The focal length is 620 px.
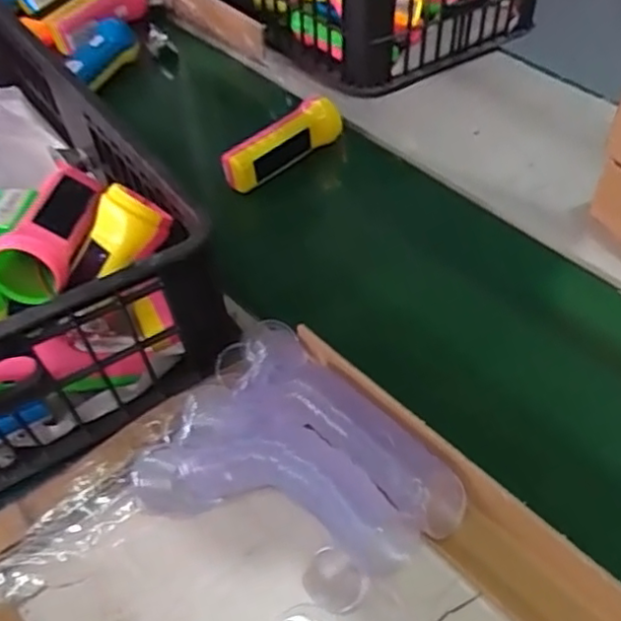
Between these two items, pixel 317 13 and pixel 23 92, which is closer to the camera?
pixel 23 92

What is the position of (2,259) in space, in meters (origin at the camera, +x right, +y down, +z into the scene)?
(-0.229, -0.031, 0.540)

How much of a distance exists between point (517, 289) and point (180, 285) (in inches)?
13.66

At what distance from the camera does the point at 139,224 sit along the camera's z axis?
1.752 ft

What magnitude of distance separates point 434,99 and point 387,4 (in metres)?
0.13

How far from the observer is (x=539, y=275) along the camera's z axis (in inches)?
25.14

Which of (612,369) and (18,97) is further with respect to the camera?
(18,97)

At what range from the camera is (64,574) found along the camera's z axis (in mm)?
446

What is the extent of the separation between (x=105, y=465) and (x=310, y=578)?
0.594ft

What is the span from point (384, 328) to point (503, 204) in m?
0.21

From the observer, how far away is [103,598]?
431mm

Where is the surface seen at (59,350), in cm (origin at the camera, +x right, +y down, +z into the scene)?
(-18.0, 3.6, 50.0)

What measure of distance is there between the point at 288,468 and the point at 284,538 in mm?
52

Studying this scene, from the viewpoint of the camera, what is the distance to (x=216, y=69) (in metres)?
1.04

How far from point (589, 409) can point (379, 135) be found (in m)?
0.45

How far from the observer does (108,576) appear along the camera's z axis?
0.44m

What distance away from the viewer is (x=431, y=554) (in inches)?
16.37

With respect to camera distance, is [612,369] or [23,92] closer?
[612,369]

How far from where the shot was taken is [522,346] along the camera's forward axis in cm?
64.4

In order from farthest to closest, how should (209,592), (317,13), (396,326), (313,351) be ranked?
(317,13) > (396,326) > (313,351) > (209,592)

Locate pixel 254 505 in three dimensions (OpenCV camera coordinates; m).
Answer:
(-0.041, 0.148, 0.463)

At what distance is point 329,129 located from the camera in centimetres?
82.0

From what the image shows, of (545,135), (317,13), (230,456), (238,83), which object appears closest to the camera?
(230,456)
